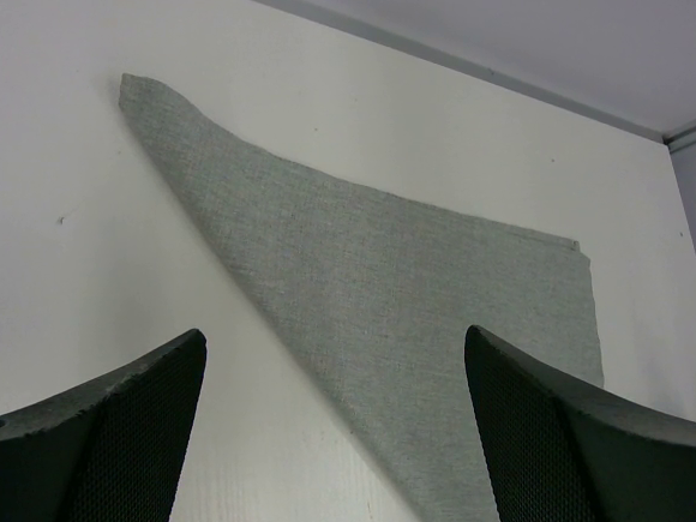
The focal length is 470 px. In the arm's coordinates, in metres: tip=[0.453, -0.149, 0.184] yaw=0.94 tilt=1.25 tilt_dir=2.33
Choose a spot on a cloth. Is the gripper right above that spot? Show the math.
Cloth: pixel (370, 280)
Where the gripper would land: (201, 387)
Error right in the image ~ 0.123 m
Error up in the image ~ 0.088 m
Image right, in the arm's axes = (cos(yaw), sin(yaw)) = (cos(0.94), sin(0.94)) = (0.590, 0.808)
Image up, in the arm's axes = (-sin(yaw), cos(yaw)) = (-0.808, 0.590)
Move = error right * image right + error up * image up = 0.123 * (0.590, 0.808) + 0.088 * (-0.808, 0.590) = (0.001, 0.151) m
Goal = tip + move = (0.453, -0.149) + (0.001, 0.151) = (0.454, 0.002) m
Distance to move = sqrt(0.001**2 + 0.151**2) = 0.151 m
Lined up (within 0.02 m)? 0.151 >= 0.02, so no
